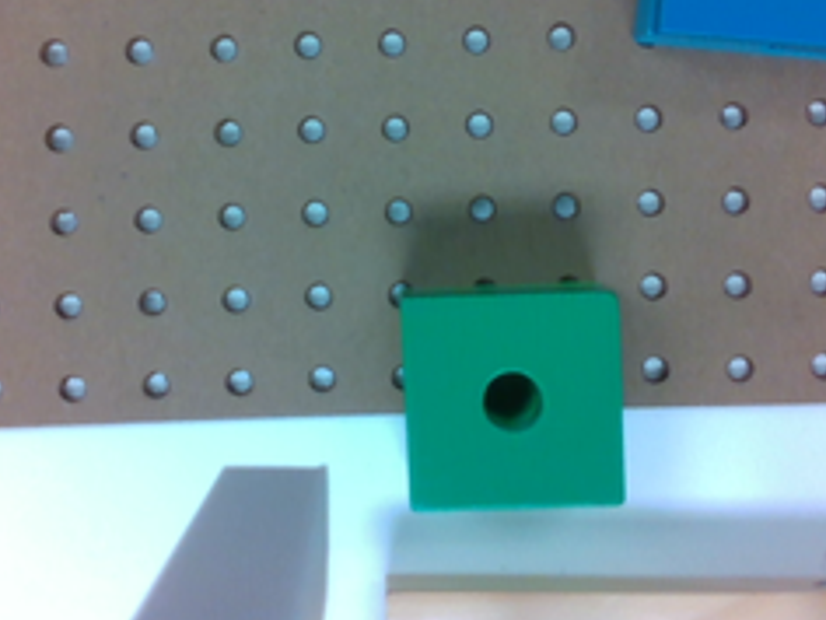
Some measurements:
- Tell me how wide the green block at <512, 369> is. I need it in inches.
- about 2.2in
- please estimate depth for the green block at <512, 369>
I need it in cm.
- about 28.8cm
